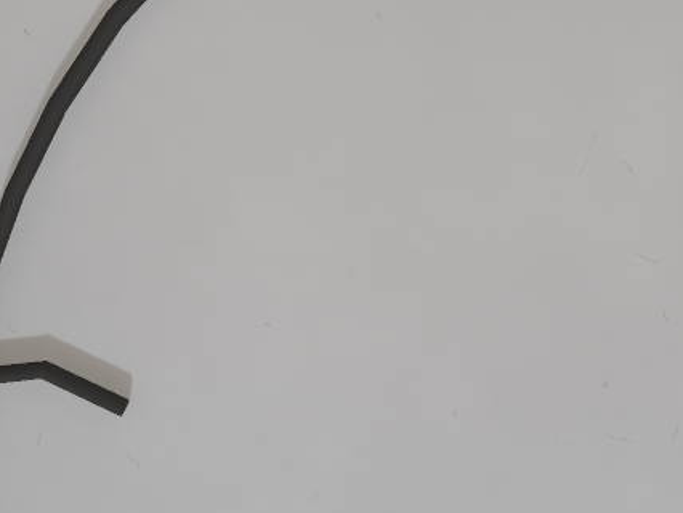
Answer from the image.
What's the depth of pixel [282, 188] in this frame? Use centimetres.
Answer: 18.2 centimetres
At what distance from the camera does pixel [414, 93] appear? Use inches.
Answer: 7.0 inches
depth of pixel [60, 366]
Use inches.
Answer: 7.4 inches
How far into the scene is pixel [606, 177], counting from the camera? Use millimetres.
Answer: 181 millimetres
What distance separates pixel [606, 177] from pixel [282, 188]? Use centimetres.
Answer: 7.8 centimetres
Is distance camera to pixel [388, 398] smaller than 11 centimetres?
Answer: no
